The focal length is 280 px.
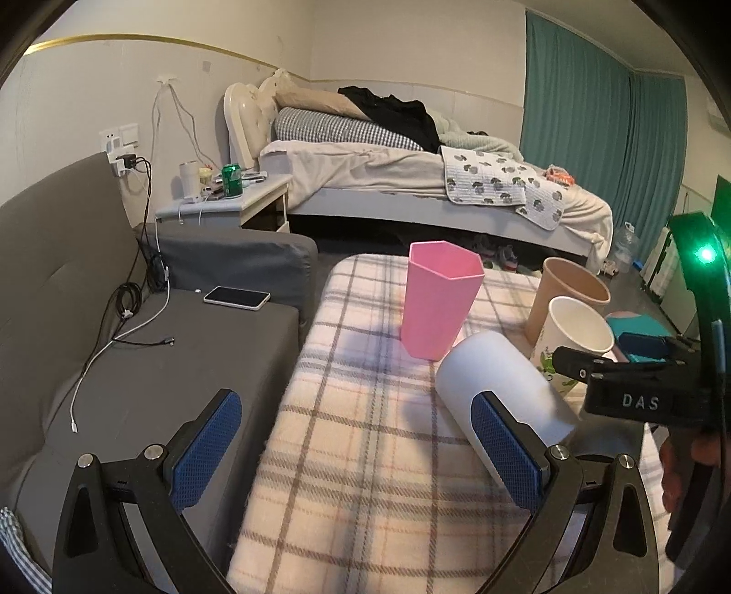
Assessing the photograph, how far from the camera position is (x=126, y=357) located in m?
0.46

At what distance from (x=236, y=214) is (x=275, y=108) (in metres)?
1.00

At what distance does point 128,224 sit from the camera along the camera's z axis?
21.70 inches

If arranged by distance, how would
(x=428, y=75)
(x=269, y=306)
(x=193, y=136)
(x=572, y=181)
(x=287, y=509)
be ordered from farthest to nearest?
(x=428, y=75) → (x=572, y=181) → (x=193, y=136) → (x=269, y=306) → (x=287, y=509)

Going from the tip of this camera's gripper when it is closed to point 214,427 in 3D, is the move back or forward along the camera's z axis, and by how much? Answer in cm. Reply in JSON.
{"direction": "back", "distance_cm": 4.9}

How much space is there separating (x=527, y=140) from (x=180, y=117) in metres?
2.93

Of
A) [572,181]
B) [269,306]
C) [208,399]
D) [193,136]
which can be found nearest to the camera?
[208,399]

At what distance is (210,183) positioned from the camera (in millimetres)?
937

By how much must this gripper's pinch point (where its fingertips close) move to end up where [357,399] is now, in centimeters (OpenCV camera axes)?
(0.2, 3.5, 8.9)

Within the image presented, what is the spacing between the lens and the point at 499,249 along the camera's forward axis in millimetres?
1457

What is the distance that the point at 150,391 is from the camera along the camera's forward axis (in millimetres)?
414

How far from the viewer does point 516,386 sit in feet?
0.49

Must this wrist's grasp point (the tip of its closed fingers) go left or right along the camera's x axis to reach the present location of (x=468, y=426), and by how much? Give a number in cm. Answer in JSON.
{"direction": "right", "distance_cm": 7.6}

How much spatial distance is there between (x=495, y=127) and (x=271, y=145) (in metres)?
2.20

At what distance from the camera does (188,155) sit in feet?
2.90

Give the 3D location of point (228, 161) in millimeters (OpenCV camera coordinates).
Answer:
(-655, -784, 1199)

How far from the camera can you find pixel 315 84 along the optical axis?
2.01 m

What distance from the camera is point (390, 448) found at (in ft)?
0.61

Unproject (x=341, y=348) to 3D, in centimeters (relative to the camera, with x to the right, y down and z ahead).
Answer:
(-1.3, 3.3, 26.5)

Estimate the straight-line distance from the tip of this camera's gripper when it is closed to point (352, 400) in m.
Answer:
0.10

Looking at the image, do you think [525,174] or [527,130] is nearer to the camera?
[525,174]

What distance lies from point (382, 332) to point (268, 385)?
29.3 centimetres

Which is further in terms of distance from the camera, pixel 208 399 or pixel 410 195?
pixel 410 195

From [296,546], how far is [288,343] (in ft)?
1.57

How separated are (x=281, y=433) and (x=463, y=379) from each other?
13.6 cm

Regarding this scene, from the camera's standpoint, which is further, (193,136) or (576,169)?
(576,169)

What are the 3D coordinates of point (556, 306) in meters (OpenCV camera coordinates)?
(0.180, -0.006, 0.205)
